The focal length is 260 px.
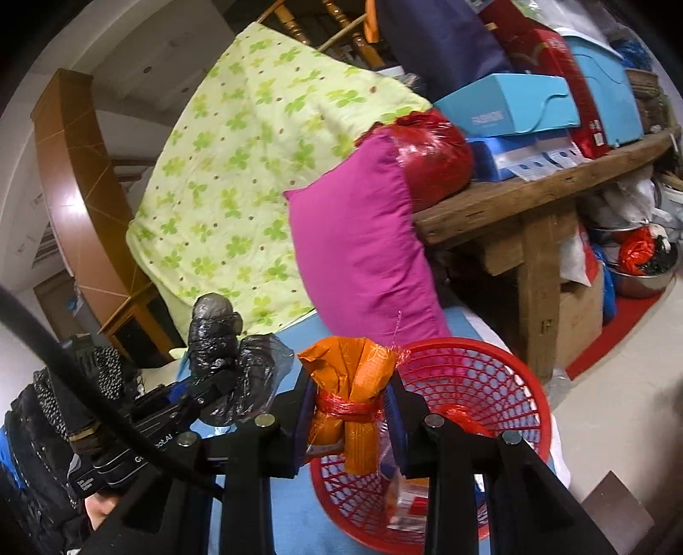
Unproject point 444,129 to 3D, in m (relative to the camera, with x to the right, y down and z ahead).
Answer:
(0.153, -0.265, 0.323)

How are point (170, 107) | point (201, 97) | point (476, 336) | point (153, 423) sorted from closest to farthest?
point (153, 423)
point (476, 336)
point (201, 97)
point (170, 107)

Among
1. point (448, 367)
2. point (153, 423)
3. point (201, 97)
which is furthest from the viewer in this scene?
point (201, 97)

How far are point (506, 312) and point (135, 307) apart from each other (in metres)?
1.49

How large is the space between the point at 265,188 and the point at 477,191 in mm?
896

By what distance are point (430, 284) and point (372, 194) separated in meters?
0.14

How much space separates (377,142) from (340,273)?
0.630ft

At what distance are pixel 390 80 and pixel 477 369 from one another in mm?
629

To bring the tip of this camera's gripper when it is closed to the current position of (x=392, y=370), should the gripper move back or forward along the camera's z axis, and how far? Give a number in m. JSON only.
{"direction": "back", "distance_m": 0.022}

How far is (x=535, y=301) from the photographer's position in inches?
16.94

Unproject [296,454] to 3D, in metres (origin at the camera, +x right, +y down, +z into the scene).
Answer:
(-0.015, 0.047, 0.069)

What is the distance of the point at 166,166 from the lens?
37.27 inches

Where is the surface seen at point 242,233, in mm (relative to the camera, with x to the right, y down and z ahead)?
(-456, -295, 1067)

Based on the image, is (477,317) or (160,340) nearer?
(477,317)

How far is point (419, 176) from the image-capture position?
34.4 cm

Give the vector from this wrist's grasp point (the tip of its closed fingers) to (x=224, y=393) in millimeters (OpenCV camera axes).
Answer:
(-101, 40, 61)

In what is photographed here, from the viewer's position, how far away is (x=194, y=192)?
996 millimetres

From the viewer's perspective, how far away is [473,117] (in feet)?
1.17

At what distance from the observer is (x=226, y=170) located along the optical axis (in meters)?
0.97

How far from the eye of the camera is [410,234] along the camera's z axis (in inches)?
11.42

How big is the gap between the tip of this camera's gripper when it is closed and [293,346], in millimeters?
671

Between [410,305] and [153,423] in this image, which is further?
[410,305]

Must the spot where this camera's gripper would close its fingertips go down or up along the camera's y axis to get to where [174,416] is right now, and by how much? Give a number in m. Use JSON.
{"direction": "down", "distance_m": 0.041}

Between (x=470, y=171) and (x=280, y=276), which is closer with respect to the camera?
(x=470, y=171)

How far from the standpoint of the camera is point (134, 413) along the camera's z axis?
0.16m

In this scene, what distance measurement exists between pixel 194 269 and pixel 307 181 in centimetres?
72.3

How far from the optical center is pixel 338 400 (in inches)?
3.96
